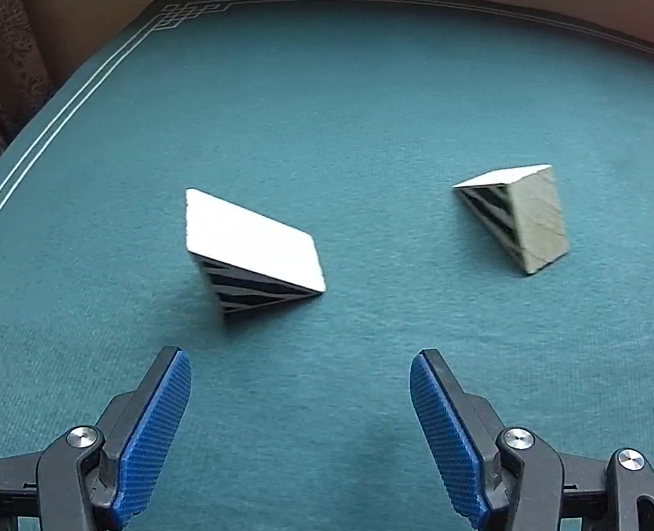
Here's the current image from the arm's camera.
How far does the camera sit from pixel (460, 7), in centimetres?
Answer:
34.7 centimetres.
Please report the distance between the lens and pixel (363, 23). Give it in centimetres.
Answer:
31.9 centimetres.
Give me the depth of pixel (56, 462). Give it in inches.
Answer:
2.4 inches.
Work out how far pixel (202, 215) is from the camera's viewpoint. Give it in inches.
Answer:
5.5 inches.
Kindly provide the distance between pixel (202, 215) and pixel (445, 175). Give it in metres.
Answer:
0.126 metres.
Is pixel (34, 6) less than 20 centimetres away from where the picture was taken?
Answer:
No.
